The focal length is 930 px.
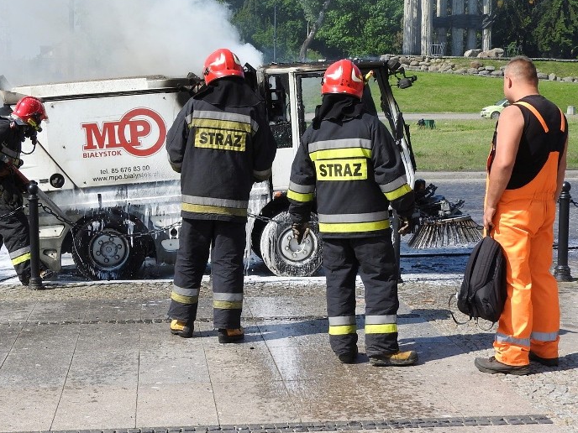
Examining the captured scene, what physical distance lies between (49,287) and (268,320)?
2369 millimetres

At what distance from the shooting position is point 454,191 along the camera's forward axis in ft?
53.7

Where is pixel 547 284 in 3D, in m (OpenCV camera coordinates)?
(1.59, 0.42, 5.74)

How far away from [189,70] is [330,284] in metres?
5.15

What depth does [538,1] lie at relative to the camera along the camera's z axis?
3073 inches

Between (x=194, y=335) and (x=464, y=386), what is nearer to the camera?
(x=464, y=386)

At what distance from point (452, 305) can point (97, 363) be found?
3118mm

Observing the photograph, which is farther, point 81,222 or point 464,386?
point 81,222

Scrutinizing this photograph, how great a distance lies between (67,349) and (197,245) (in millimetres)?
1122

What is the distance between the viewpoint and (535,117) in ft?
18.2

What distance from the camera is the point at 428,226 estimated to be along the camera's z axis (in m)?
9.16

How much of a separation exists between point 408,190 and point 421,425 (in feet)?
5.12

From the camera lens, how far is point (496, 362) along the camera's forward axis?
18.9 feet

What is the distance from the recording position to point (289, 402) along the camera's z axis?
513 cm

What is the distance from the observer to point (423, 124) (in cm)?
3448

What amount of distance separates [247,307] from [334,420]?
9.26 feet

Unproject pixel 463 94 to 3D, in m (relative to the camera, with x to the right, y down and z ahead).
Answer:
(9.67, -6.79, 51.61)

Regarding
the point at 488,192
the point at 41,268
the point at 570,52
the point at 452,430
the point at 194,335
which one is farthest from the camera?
the point at 570,52

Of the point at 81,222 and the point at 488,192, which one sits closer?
the point at 488,192

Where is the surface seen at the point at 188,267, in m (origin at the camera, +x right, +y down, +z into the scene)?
(-0.70, 0.35, 6.46)

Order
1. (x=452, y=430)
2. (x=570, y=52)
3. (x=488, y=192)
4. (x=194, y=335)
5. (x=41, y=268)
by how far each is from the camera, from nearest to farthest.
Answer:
(x=452, y=430)
(x=488, y=192)
(x=194, y=335)
(x=41, y=268)
(x=570, y=52)

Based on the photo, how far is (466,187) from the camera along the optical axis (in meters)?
16.9

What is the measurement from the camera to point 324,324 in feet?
22.9
